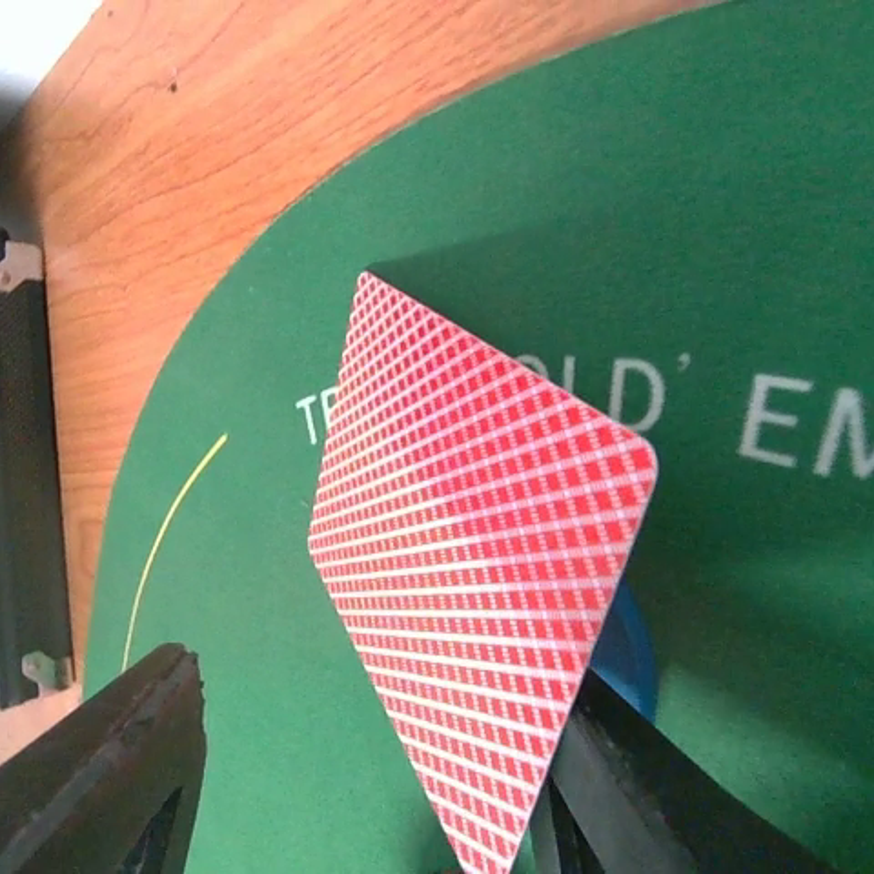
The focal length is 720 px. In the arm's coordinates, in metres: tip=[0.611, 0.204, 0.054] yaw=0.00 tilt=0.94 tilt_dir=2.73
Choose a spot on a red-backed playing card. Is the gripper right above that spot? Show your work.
Red-backed playing card: at (483, 499)
Spot straight below the gripper: (429, 668)
Gap right in the image ~ 0.007 m
Gap up in the image ~ 0.025 m
Image right, in the arm's axes = (cos(yaw), sin(yaw)) = (cos(0.00), sin(0.00)) = (1.000, 0.000)
Image up, in the arm's axes = (-sin(yaw), cos(yaw)) = (0.000, 1.000)
Move = gap right * image right + gap up * image up = 0.007 * (1.000, 0.000) + 0.025 * (0.000, 1.000) = (0.007, 0.025) m
Target = tip + move = (0.611, 0.204) + (0.007, 0.025) = (0.618, 0.229) m
Distance to move = sqrt(0.007**2 + 0.025**2) = 0.026 m
Lined up (within 0.02 m)? 0.026 >= 0.02, so no
